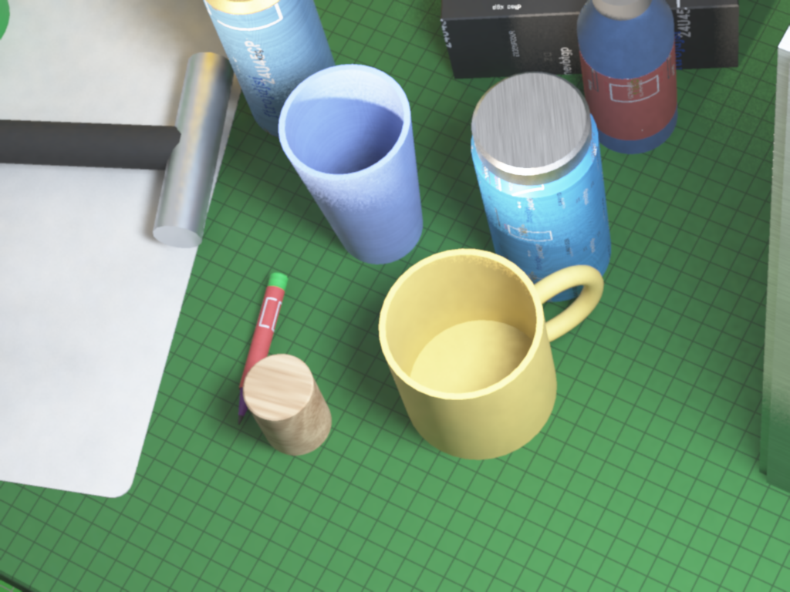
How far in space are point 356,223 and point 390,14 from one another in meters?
0.175

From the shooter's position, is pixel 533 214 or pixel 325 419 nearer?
pixel 533 214

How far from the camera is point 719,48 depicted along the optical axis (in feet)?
3.367

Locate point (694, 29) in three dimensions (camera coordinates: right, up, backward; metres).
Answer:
(0.159, 0.142, -1.011)

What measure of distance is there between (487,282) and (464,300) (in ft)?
0.085

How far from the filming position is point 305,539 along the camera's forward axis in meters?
0.965

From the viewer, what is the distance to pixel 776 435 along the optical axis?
87.7cm

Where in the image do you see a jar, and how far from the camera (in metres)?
(541, 176), 0.879 metres

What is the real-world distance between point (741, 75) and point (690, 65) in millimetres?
28

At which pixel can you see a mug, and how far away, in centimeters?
(477, 345), 99.2 centimeters

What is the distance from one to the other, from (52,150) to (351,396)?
225 mm

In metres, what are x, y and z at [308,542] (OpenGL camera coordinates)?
(-0.044, -0.125, -0.964)

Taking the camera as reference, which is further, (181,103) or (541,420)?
(181,103)

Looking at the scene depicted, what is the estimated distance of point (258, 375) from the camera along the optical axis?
952 mm

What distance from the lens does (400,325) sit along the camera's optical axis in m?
0.951

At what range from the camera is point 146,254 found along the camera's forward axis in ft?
3.443

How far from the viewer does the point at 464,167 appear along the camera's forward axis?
1043 mm

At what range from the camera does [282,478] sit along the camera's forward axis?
98.1 cm

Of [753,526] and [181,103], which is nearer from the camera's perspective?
[753,526]
